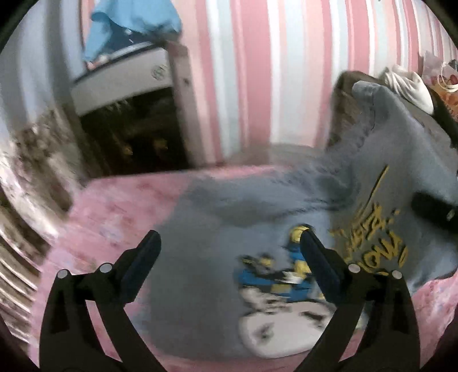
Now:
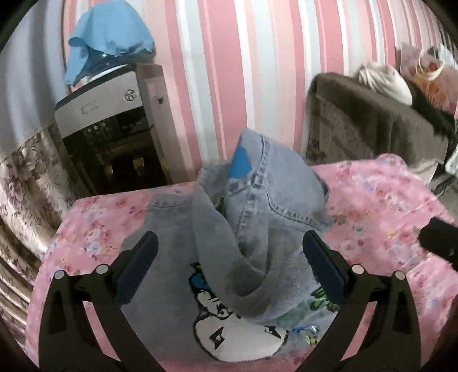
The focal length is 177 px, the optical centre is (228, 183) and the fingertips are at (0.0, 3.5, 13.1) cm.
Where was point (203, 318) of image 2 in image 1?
[247, 314]
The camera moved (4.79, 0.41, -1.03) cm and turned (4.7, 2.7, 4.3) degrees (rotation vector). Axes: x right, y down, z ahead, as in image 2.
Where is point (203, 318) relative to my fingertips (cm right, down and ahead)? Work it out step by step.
In image 1: (247, 314)
Lens distortion: too large to triangulate
Depth ~ 14.4 cm
Right of the camera ~ -2.6 cm
Down from the camera ~ 14.1 cm
From the fingertips = (right, down, depth) - fingertips = (-2.6, 14.1, 14.4) - (0.0, 3.5, 13.1) = (-2.6, 10.6, 1.3) cm
If I closed now, would that point be between the fingertips? no
